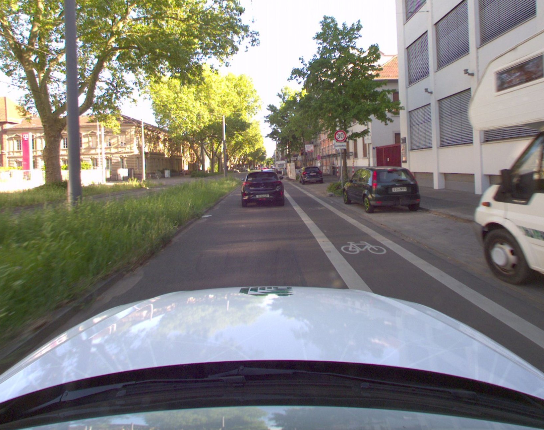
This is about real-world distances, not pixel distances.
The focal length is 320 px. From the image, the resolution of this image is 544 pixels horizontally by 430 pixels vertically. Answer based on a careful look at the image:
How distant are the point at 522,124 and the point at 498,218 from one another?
1247 millimetres

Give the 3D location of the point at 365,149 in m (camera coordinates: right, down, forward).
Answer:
(7.89, -5.54, 27.31)

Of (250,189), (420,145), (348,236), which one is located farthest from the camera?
(420,145)

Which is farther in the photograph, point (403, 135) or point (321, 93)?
point (403, 135)

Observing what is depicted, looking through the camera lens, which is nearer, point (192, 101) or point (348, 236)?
point (348, 236)

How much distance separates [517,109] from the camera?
3544mm

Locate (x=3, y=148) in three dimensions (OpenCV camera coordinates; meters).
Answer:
(-49.78, -12.03, 56.51)

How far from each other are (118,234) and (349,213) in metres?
7.20

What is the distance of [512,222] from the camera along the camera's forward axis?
13.5 feet

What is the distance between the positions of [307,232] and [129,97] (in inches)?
938

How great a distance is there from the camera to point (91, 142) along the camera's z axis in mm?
56723

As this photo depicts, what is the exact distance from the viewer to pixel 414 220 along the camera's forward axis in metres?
8.73

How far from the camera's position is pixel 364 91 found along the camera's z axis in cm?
1450

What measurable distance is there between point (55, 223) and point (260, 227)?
456cm

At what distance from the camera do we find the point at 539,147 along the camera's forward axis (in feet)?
11.8

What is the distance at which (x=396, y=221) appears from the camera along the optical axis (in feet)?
28.8

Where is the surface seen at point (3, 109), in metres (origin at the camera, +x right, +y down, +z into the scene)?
(-51.95, -19.81, 57.89)

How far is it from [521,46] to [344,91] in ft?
42.6

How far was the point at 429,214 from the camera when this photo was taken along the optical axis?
9.61 m

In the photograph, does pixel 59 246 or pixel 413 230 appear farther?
pixel 413 230

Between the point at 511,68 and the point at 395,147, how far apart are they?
1914 cm

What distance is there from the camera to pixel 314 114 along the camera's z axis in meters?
15.1

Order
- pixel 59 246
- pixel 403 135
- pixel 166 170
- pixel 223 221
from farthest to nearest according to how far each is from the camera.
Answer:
1. pixel 166 170
2. pixel 403 135
3. pixel 223 221
4. pixel 59 246
